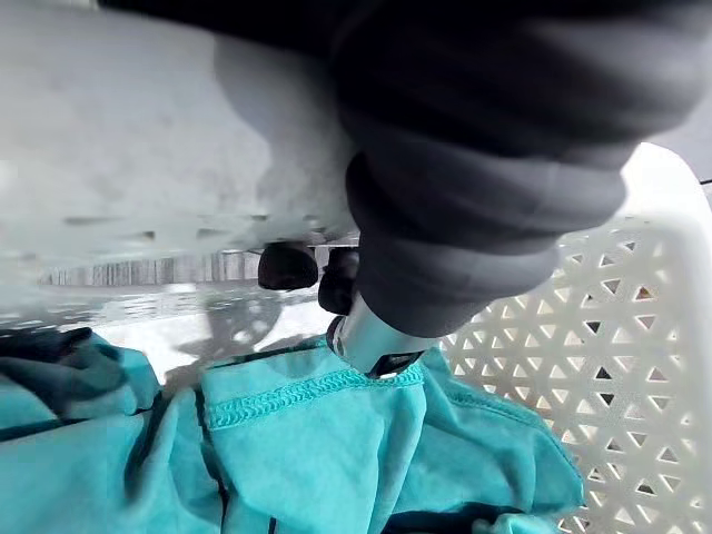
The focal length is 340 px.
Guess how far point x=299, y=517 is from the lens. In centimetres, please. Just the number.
12.0
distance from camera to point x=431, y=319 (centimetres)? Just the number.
7.2
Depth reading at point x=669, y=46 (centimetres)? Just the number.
3.9
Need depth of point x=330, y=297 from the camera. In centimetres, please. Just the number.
11.0
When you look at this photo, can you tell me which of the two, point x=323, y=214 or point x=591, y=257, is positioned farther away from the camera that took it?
point x=591, y=257
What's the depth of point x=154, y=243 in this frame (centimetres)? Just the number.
6.3
